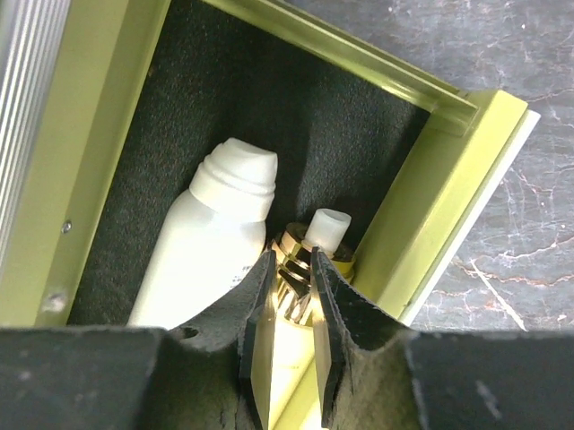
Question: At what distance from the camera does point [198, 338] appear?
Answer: Around 70 millimetres.

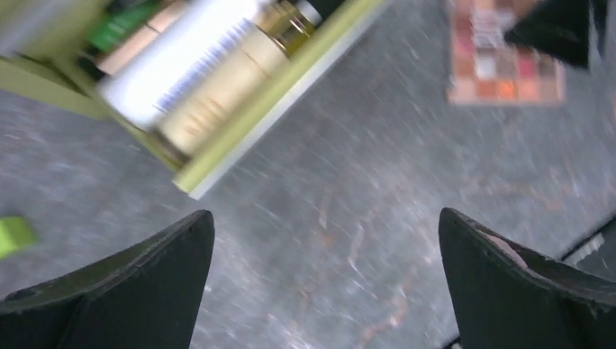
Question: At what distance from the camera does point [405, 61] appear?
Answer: Around 339 millimetres.

